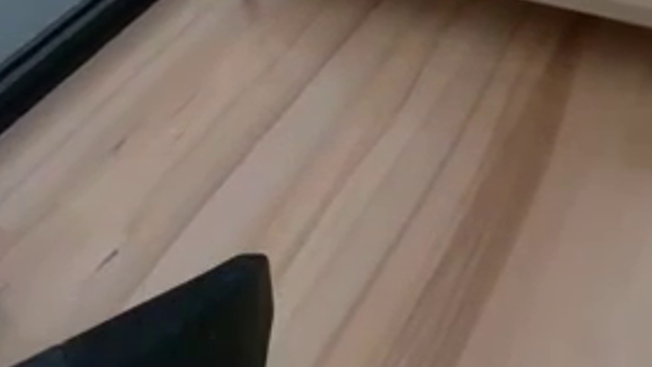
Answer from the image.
In camera coordinates, the surface at (15, 265) has a depth of 14.7 in.
Of the surface at (416, 312) and the surface at (247, 108), the one nearer the lens is the surface at (416, 312).
In this image, the depth of the surface at (165, 221) is roughly 14.8 in.
The surface at (344, 105) is at a depth of 16.2 in.
Measured in 3D, the distance from the surface at (247, 108) to the surface at (451, 184) is 4.9 in.
In camera coordinates, the surface at (451, 184) has a depth of 14.3 in.
